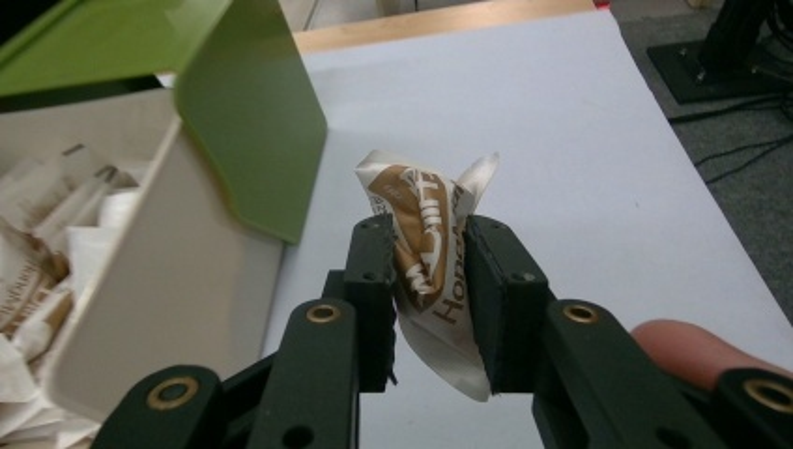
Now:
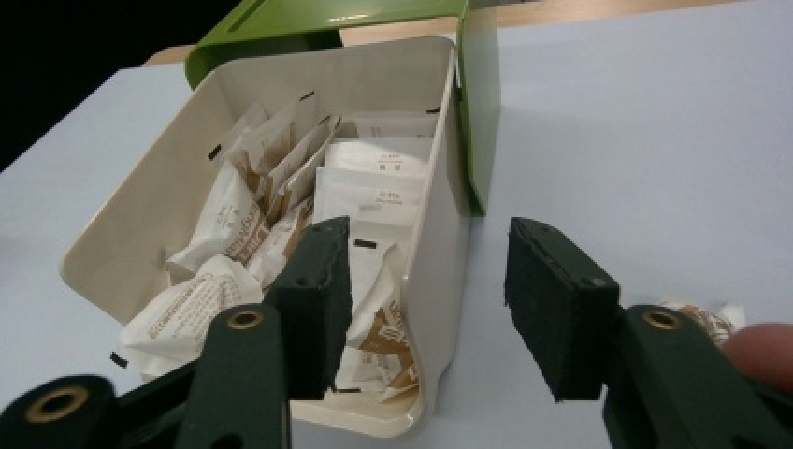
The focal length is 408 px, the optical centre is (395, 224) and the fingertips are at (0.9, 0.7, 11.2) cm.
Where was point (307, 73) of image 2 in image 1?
[64, 128]
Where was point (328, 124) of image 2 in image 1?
[100, 177]
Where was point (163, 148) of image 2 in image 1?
out of view
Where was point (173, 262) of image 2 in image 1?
out of view
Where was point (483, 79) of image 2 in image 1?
[265, 112]
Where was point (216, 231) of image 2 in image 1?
out of view
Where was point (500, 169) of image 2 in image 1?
[321, 191]
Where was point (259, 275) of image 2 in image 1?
[22, 346]
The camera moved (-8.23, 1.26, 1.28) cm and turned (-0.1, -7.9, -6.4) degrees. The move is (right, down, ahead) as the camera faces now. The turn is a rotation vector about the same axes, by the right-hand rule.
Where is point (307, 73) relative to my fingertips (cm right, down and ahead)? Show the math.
Match in image 1: (64, 128)
Lens distortion: small
With the camera's turn undone = (64, 128) rotated by (0.1, 7.9, 6.4) degrees = (159, 106)
Shift in x = 159 - 307 = -148 px
Pixels from centre = 159 - 395 = -236 px
Depth = (focal length × move right - pixels from centre × move ahead) / shift = (408 × (-8.23) - (-236) × 1.28) / (-148) = (-3357.84 - (-302.08)) / (-148) = -3055.76 / (-148) = 20.6 cm
Right of the camera = (x - centre x) × depth / focal length = (307 - 395) × 20.6 / 408 = -4.4 cm
Down from the camera = (y - centre y) × depth / focal length = (73 - 224) × 20.6 / 408 = -7.6 cm
Offset = (right, down, depth) - fingertips = (-4.4, -7.6, 20.6) - (0.9, 0.7, 11.2) = (-5.3, -8.3, 9.4) cm
Between the fingers? no
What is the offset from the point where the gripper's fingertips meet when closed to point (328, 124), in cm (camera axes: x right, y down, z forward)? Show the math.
Match in image 1: (100, 177)
Lens distortion: small
With the camera's turn undone = (100, 177) rotated by (0.1, 7.9, 6.4) degrees = (184, 153)
Shift in x = 184 - 328 = -144 px
Pixels from centre = 184 - 395 = -211 px
Depth = (focal length × move right - pixels from centre × move ahead) / shift = (408 × (-8.23) - (-211) × 1.28) / (-144) = (-3357.84 - (-270.08)) / (-144) = -3087.76 / (-144) = 21.4 cm
Right of the camera = (x - centre x) × depth / focal length = (328 - 395) × 21.4 / 408 = -3.5 cm
Down from the camera = (y - centre y) × depth / focal length = (124 - 224) × 21.4 / 408 = -5.2 cm
Offset = (right, down, depth) - fingertips = (-3.5, -5.2, 21.4) - (0.9, 0.7, 11.2) = (-4.4, -5.9, 10.2) cm
Between the fingers? no
